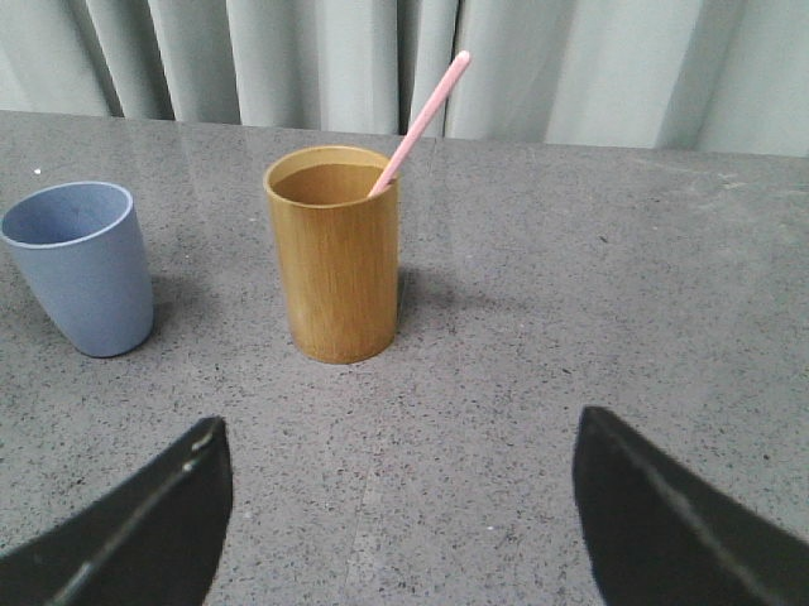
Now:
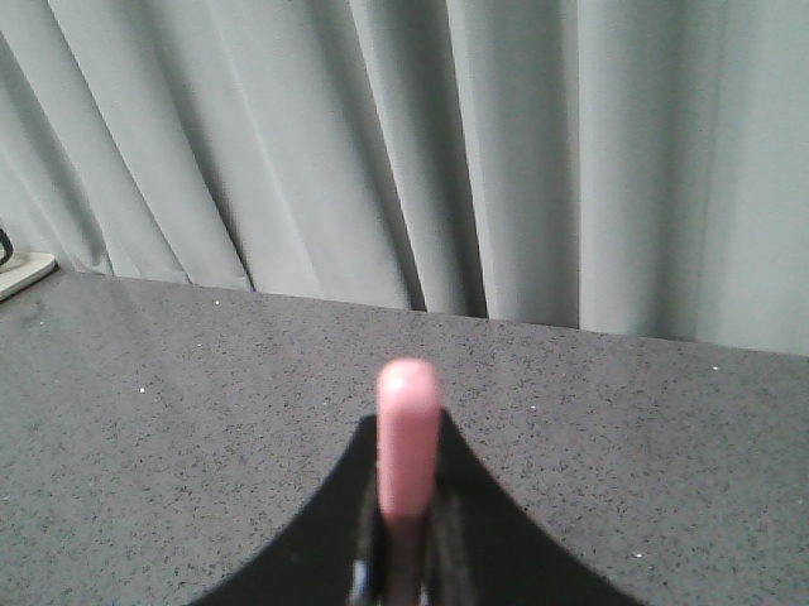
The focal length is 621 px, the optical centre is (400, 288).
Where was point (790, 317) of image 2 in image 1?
[361, 108]
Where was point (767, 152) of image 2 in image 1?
out of view
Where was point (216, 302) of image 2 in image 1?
out of view
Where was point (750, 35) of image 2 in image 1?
out of view
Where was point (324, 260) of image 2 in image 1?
[28, 71]
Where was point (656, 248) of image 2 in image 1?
[283, 62]
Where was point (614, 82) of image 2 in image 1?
out of view
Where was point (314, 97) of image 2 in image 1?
out of view
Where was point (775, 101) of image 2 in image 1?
out of view
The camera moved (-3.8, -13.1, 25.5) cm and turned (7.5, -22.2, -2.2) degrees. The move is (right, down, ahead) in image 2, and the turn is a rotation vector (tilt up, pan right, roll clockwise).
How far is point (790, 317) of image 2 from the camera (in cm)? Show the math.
Match in image 1: (361, 108)
Lens distortion: small
With the camera's turn undone = (361, 108) rotated by (-7.5, 22.2, 2.2) degrees = (613, 190)
Shift in x = 613 - 790 = -177 px
Pixels from centre = 613 - 400 = 213 px
Depth = (focal length * move right - pixels from centre * move ahead) / shift = (621 * (-3.8) - 213 * 25.5) / (-177) = (-2359.8 - 5431.5) / (-177) = -7791.3 / (-177) = 44.0 cm
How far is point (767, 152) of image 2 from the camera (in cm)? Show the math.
Match in image 1: out of view, so can't triangulate
Estimated depth ≈ 40.6 cm
